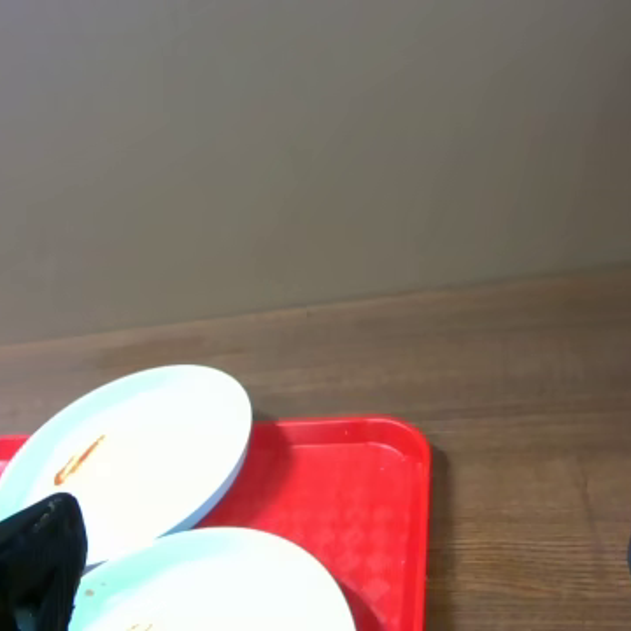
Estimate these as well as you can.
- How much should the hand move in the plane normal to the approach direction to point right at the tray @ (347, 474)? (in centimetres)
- It's 0.8 centimetres left and 17.9 centimetres down.
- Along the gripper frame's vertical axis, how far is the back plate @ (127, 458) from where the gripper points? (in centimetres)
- Move the gripper 20.0 centimetres down.
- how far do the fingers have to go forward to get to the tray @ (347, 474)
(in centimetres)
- 22.3 centimetres from the fingertips.
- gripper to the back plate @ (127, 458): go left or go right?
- Left, judging by the image.
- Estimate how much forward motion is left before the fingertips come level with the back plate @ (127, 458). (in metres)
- Approximately 0.263 metres.
